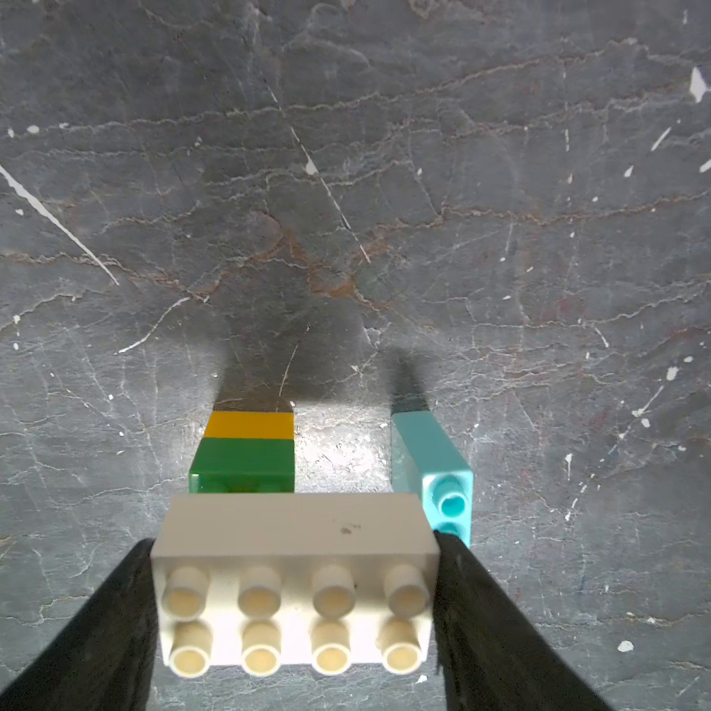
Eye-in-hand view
<question>How big is the gap between the gripper tips and the white brick located at 295,573?</question>
<answer>0.5 inches</answer>
<question>Along the gripper's forward direction, how far do the fingertips have left to the yellow brick located at 250,424?</question>
<answer>2.1 inches</answer>
<question>In the end effector's frame, what displacement reaches the green brick located at 244,470?</question>
<answer>left 0.6 inches / up 0.1 inches / forward 1.1 inches</answer>
<question>What distance along the pointing axis separates the jaws from the light blue brick located at 436,475?</question>
<answer>1.0 inches</answer>
<question>What lateral offset do the fingertips have to make up to be aligned with the yellow brick located at 250,424?</question>
<answer>left 0.7 inches</answer>
<question>Tell me whether the light blue brick located at 436,475 is left or right of the end effector.</question>
<answer>right</answer>
